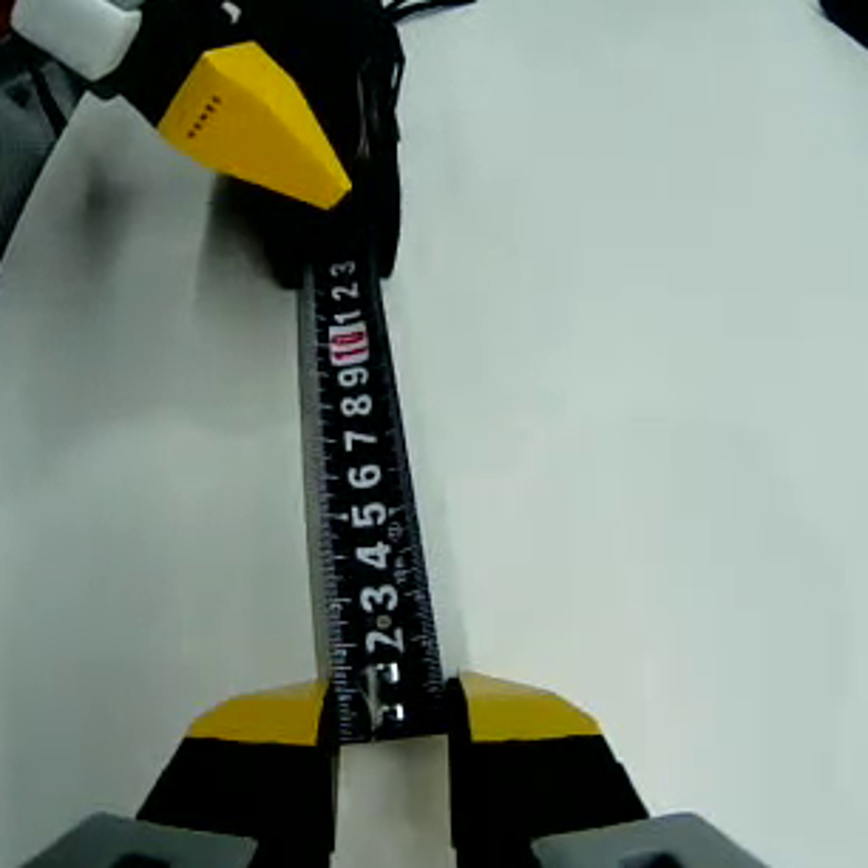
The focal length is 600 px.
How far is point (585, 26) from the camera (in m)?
0.29
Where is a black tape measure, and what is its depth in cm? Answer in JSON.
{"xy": [381, 639], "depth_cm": 12.0}
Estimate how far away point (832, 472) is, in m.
0.14
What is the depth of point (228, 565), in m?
0.14
